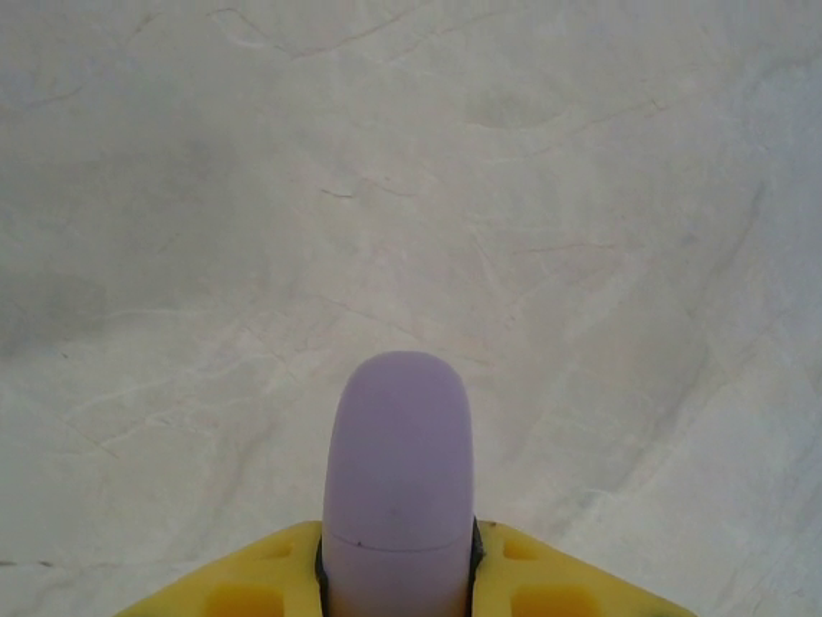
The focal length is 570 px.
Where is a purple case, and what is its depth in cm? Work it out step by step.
Position in the image: (398, 519)
Edges: (324, 516), (473, 516)
Span in the image = 473 - 324 = 149 px
True span ≈ 1.9 cm
Depth = focal length × true span / span in the image = 570 × 1.9 / 149 = 7.3 cm
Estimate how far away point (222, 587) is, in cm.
6.8
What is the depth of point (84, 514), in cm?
13.0
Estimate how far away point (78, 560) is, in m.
0.130
